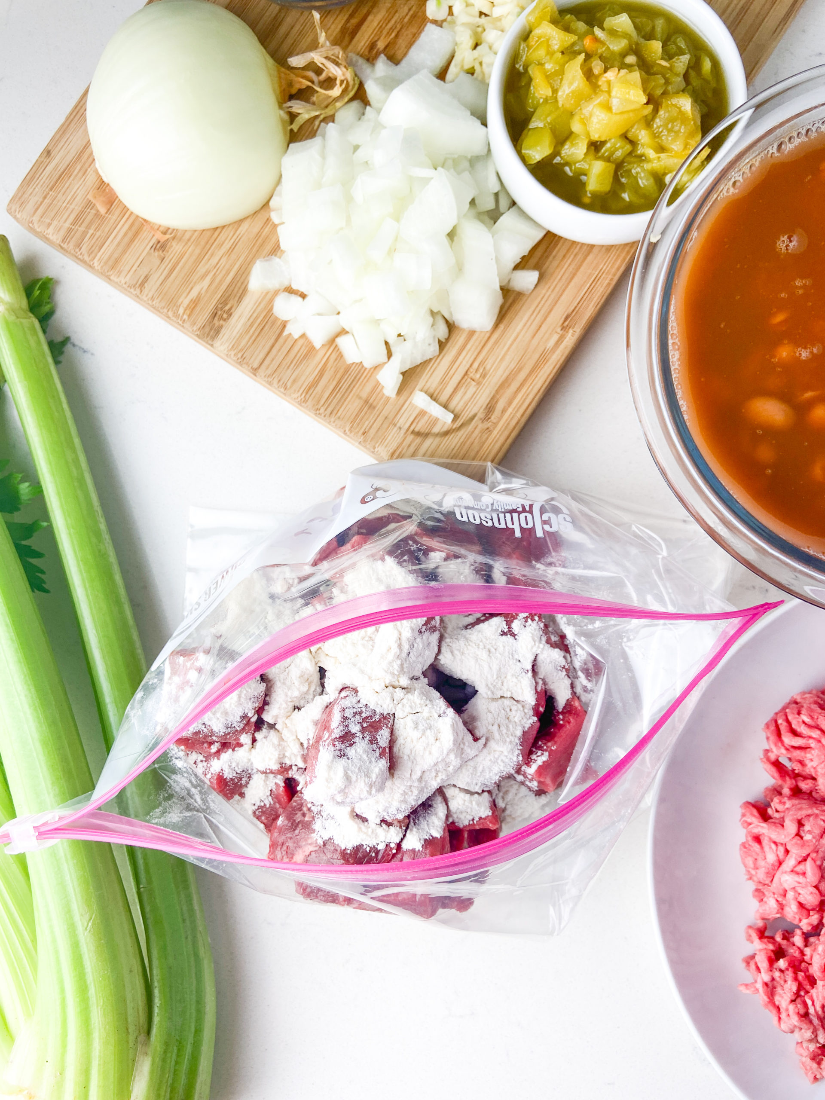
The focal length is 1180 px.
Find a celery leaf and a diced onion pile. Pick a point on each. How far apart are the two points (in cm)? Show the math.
Celery leaf: at (45, 313), depth ≈ 45.6 cm
Diced onion pile: at (395, 222), depth ≈ 42.1 cm
Offset across the image ≈ 13.8 cm
Depth offset = 45.6 - 42.1 = 3.5 cm
Distance = √(offset across the image² + depth offset²) = √(13.8² + 3.5²) = 14.2 cm
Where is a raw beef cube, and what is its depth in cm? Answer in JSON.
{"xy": [330, 836], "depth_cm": 37.5}
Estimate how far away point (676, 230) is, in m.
0.361
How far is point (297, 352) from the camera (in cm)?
43.9
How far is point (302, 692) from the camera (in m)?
0.387
